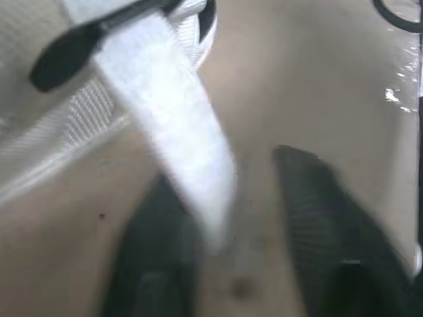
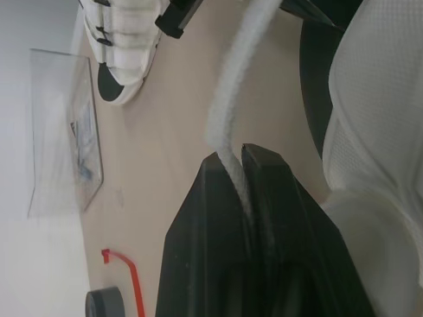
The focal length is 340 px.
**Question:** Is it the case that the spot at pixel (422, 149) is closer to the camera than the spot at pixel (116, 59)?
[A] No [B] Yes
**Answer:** B

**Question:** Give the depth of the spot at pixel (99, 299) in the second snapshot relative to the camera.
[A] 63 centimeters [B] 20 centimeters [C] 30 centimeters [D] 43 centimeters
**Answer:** D

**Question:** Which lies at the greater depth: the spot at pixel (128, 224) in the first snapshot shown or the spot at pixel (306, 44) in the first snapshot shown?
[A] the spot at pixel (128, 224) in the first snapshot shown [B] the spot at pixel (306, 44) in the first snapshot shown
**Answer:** B

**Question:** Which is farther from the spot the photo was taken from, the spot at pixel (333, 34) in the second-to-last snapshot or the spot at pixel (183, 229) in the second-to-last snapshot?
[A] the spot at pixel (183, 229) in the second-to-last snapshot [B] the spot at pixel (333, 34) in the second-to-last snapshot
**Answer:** B

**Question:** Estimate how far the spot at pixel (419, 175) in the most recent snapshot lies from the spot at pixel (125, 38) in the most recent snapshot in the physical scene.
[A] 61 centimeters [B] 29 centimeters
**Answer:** B

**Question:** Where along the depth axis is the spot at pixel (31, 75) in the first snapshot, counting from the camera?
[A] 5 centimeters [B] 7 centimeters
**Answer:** B

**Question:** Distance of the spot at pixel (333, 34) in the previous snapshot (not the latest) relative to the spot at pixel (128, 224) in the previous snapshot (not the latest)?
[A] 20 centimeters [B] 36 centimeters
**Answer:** A

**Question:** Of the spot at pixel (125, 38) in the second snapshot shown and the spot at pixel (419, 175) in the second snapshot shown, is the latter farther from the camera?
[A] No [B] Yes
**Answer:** A

